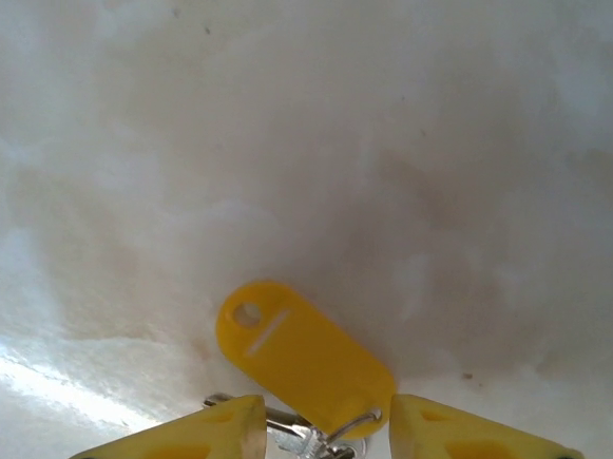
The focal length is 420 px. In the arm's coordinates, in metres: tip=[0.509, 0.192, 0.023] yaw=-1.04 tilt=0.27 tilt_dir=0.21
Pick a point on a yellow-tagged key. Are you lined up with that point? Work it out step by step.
Yellow-tagged key: pixel (275, 337)
Where the gripper would land: (325, 396)
Error right in the image ≈ -0.011 m
Error up in the image ≈ 0.016 m
Image right, in the arm's axes = (cos(yaw), sin(yaw)) = (cos(-1.04), sin(-1.04)) = (0.506, -0.862)
Image up, in the arm's axes = (-sin(yaw), cos(yaw)) = (0.862, 0.506)
Move = error right × image right + error up × image up = -0.011 × (0.506, -0.862) + 0.016 × (0.862, 0.506) = (0.008, 0.018) m
New position = tip + move = (0.509, 0.192) + (0.008, 0.018) = (0.517, 0.210) m
Distance to move = √(0.008² + 0.018²) = 0.01970 m
Lined up (within 0.02 m)? 0.01970 < 0.02, so yes
